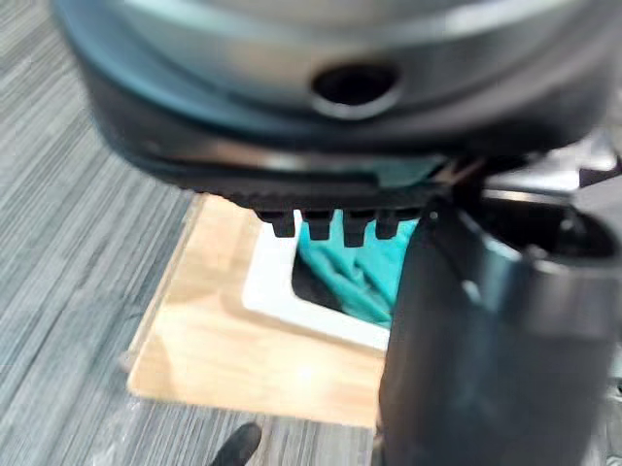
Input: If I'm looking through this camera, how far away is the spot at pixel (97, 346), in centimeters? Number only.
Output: 73
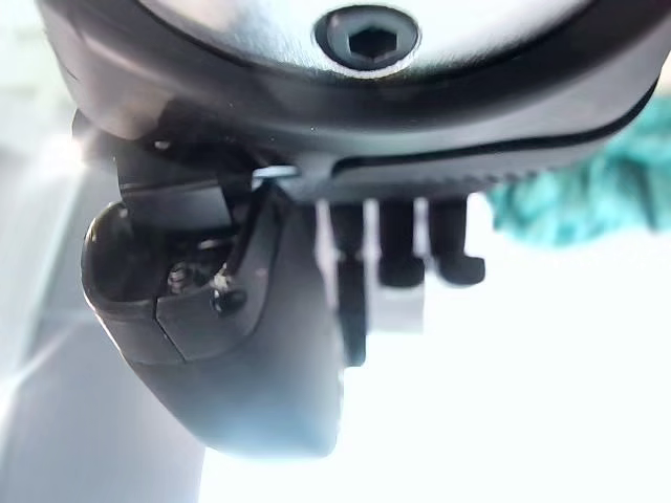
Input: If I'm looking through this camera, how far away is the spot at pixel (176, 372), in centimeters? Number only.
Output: 6
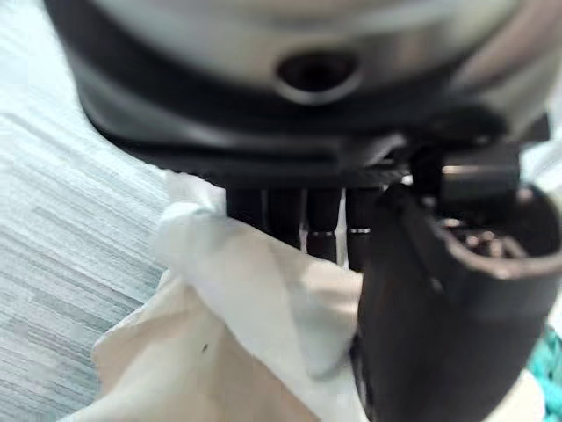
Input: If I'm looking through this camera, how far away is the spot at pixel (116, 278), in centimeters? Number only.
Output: 71
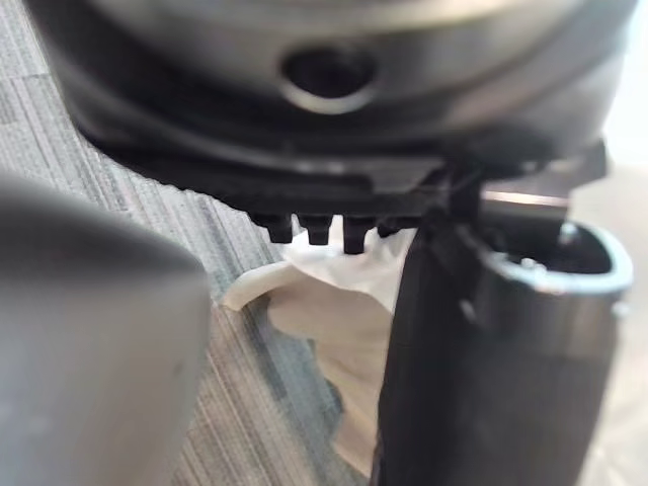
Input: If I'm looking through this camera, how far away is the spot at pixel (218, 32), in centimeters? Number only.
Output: 4
